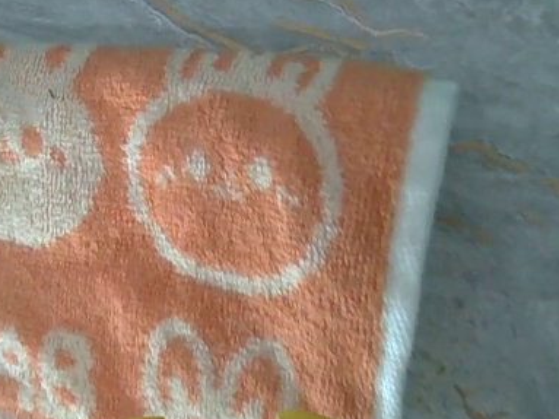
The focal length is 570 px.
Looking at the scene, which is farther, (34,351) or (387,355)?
(34,351)

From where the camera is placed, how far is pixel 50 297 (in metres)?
0.13

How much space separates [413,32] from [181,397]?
0.10m

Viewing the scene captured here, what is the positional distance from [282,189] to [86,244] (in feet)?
0.16

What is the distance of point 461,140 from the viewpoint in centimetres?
12.7

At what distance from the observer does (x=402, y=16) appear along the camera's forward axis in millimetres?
128

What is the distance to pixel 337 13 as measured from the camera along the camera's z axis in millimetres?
131

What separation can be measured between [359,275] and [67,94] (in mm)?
76

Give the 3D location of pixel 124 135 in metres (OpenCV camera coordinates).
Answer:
(-0.034, -0.016, 0.123)

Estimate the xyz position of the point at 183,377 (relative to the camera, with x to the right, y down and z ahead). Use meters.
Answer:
(-0.022, 0.038, 0.126)

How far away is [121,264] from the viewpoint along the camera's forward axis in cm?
12.9

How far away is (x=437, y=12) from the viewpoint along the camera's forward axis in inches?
4.97

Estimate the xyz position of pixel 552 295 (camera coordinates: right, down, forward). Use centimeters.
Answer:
(5.6, 1.8, 12.4)

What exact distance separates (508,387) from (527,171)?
0.151ft

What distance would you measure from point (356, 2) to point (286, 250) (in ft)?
0.19

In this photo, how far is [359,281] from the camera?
113 mm

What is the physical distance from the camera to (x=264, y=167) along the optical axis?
4.53 inches

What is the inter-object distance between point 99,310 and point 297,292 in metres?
0.05

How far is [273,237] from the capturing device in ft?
0.38

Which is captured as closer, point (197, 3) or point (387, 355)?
point (387, 355)
